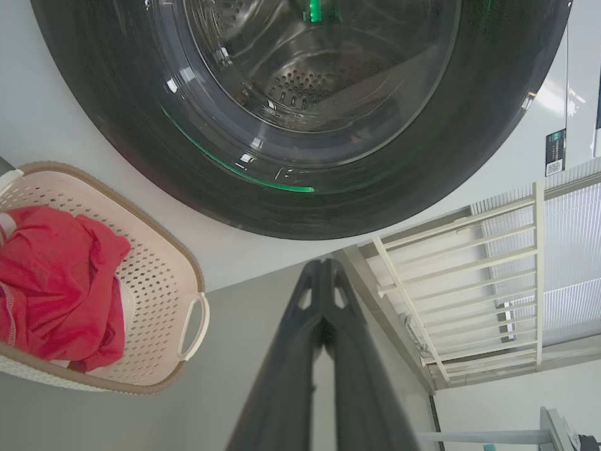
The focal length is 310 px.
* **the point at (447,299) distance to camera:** 1.806 m
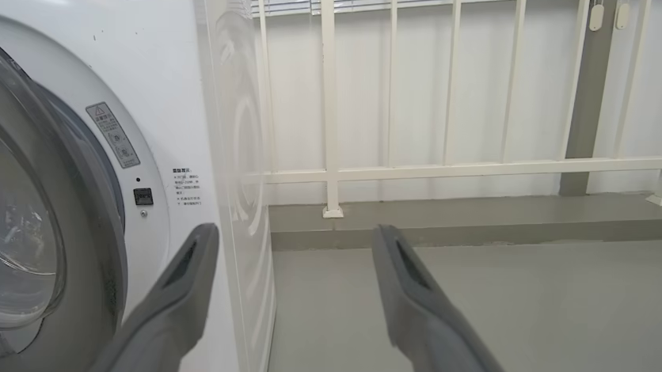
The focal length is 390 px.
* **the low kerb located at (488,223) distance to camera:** 1.343 m
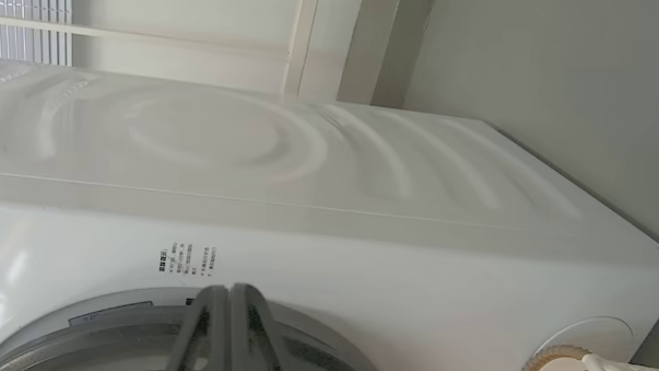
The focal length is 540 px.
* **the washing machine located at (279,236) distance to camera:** 0.430 m
